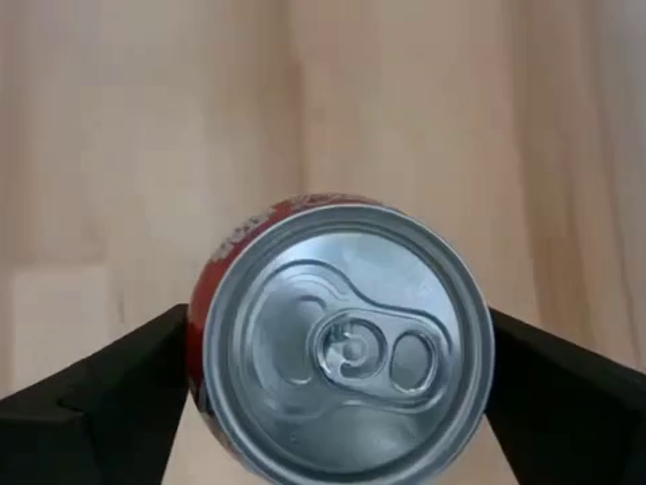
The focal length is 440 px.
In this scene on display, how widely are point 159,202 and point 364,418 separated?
149mm

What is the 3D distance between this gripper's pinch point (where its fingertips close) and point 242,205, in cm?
10.5

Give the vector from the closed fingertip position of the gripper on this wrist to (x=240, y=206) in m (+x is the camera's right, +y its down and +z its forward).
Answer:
(-0.041, -0.036, 0.090)

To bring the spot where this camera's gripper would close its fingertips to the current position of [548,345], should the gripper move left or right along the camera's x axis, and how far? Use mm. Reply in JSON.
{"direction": "right", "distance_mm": 38}

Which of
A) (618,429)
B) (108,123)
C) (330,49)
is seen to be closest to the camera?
(618,429)

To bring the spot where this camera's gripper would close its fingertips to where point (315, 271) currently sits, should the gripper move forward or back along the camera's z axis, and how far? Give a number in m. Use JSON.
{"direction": "back", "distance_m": 0.028}

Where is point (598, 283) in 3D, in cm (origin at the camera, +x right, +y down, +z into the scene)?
(13.6, 2.0, 22.5)

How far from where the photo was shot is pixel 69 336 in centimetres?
18.2

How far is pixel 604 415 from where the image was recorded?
65 millimetres

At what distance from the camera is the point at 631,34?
0.24 m

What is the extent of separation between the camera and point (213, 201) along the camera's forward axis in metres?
0.20

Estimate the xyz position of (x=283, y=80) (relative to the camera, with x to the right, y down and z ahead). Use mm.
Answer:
(-19, -77, 209)

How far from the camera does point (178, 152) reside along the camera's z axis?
0.20 m

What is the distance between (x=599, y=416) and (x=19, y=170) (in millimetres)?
219

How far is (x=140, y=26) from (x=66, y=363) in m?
0.16

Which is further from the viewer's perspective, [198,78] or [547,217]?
[547,217]

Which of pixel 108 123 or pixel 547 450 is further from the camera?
pixel 108 123

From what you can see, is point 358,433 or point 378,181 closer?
point 358,433

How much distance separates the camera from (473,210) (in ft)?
0.71

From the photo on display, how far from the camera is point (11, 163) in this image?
18.5cm

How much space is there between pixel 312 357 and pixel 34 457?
45mm

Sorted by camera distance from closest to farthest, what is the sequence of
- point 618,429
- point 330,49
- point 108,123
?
point 618,429
point 108,123
point 330,49

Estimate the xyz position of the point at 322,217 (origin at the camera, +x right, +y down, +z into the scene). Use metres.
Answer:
(0.000, -0.005, 0.081)

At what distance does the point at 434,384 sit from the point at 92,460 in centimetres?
5.7

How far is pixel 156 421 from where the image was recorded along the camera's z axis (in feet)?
0.26

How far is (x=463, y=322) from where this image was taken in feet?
0.28

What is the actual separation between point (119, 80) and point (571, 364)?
205 mm
